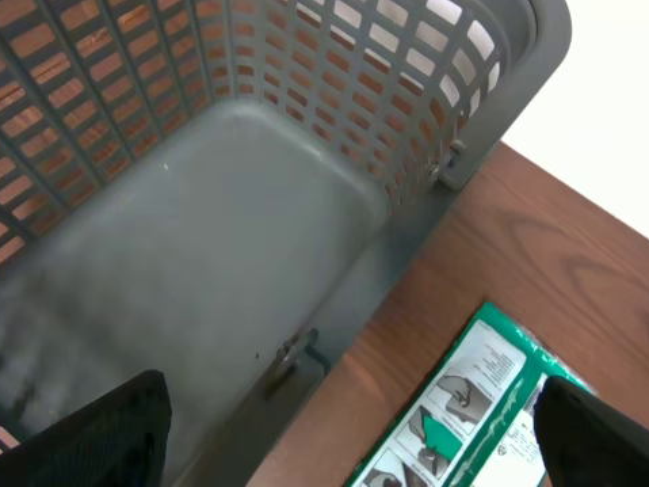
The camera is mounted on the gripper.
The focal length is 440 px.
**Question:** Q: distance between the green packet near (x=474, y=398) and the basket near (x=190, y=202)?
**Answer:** Approximately 32.8cm

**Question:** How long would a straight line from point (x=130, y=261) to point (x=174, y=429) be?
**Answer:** Approximately 15.2cm

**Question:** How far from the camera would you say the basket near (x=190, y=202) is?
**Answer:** Approximately 43.7cm

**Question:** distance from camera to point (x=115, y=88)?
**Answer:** Approximately 36.2cm

